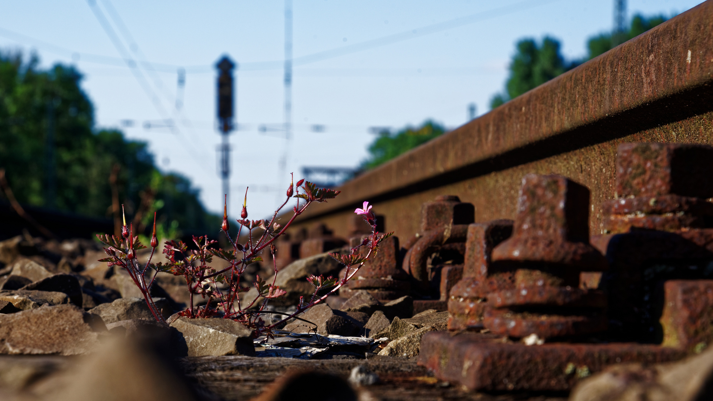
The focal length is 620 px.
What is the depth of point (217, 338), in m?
1.95
